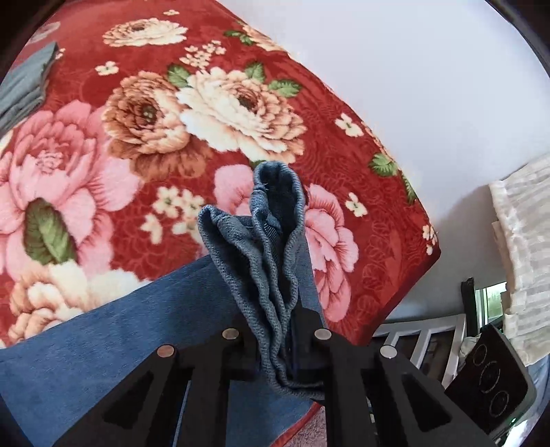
| camera proximity the point at column 375, row 105 vs the point at column 217, row 294 | point at column 217, row 294 |
| red floral blanket in view | yes |
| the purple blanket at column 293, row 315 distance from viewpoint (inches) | no purple blanket visible |
| the point at column 315, row 84 depth from viewpoint (inches) | 12.4 |
